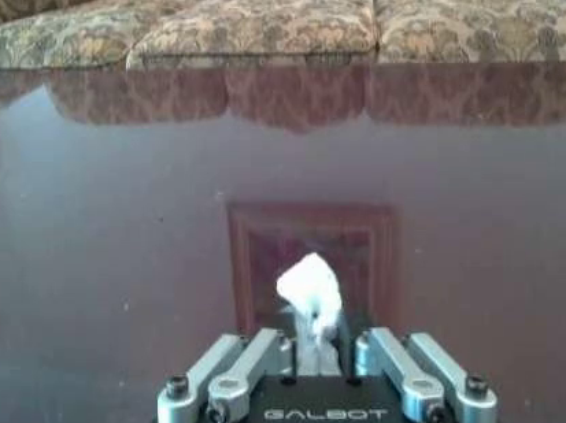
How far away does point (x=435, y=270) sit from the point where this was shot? 27.4 centimeters
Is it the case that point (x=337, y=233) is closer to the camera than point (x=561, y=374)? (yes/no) no
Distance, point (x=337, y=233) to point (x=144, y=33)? 95.5 centimeters
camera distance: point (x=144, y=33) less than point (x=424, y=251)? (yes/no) no
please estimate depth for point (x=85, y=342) 24.8 centimeters
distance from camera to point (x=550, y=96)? 46.6 centimeters
